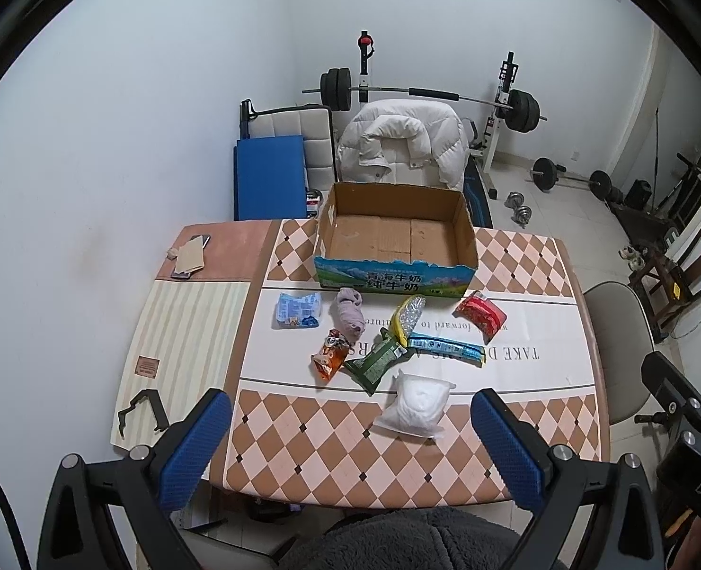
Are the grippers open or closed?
Both look open
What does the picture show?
Two black robot grippers with blue pads reach towards a table holding snack packets, a white bag and an open cardboard box, with weightlifting equipment behind.
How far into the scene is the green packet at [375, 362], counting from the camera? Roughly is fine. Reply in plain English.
From where the picture was taken, the green packet at [375, 362] is about 548 mm away.
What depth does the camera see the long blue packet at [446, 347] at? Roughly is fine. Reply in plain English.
In this image, the depth of the long blue packet at [446, 347] is roughly 565 mm.
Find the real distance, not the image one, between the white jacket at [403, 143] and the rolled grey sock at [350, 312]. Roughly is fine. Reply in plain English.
The Euclidean distance from the white jacket at [403, 143] to the rolled grey sock at [350, 312] measures 946 mm.
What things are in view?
Cardboard box, snack packets, white bag, tables, white jacket, chairs, barbells, dumbbells, robot grippers
